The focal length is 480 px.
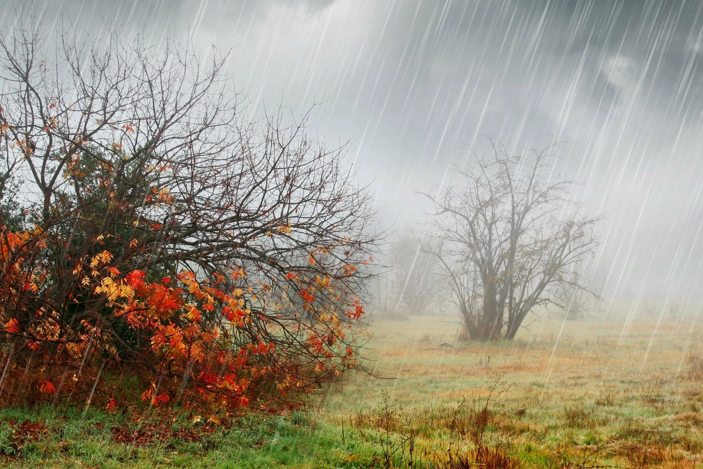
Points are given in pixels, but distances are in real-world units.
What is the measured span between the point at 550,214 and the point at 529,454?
1838 cm

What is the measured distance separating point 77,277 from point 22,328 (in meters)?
1.00

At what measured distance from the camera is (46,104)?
9129 mm

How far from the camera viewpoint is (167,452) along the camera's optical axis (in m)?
5.68

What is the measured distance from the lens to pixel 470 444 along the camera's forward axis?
6488 millimetres

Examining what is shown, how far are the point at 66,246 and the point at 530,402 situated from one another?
30.2 ft

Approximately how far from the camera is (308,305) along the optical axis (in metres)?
9.11

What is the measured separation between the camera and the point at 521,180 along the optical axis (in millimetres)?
22696

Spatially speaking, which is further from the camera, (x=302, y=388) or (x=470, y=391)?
(x=470, y=391)

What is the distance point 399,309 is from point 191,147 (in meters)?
40.5

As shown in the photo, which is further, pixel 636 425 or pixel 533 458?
pixel 636 425

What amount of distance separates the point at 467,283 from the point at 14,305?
66.1ft

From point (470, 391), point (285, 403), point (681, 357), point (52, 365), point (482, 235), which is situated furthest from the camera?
point (482, 235)

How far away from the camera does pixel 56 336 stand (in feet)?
24.1

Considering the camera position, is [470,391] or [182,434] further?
[470,391]

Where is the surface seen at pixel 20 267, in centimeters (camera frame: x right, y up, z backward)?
(-484, -49, -689)

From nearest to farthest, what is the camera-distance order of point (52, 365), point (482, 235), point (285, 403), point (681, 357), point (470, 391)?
point (52, 365)
point (285, 403)
point (470, 391)
point (681, 357)
point (482, 235)

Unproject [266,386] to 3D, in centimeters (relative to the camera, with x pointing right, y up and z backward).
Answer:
(-166, -297, -937)

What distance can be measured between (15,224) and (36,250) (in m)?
2.49

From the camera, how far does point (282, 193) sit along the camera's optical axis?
28.2ft

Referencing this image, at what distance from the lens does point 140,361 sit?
23.2 feet

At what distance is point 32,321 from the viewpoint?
7.02 m

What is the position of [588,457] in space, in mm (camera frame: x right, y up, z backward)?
(2981, -2805, -6139)
